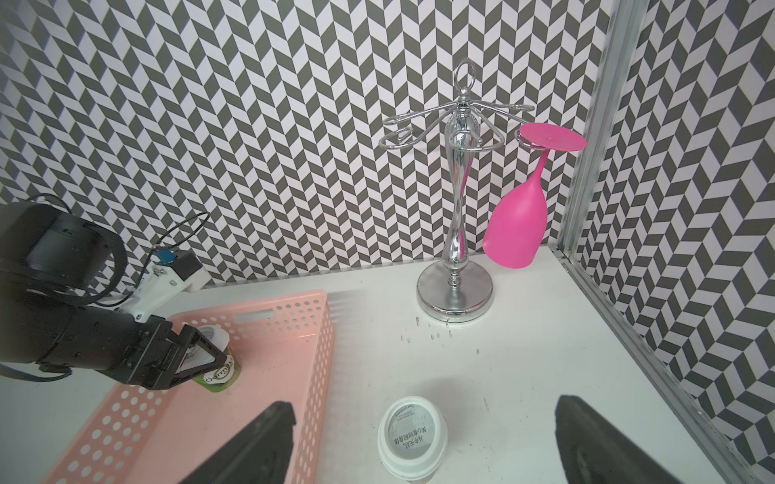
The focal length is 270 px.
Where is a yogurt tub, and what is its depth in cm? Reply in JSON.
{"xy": [413, 436], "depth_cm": 29.0}
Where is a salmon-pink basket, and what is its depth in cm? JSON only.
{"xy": [149, 434], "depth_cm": 35.9}
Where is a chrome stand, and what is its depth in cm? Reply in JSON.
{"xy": [456, 283], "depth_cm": 50.4}
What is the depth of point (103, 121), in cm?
44.0
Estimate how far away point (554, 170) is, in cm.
54.6
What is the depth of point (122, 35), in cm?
38.4
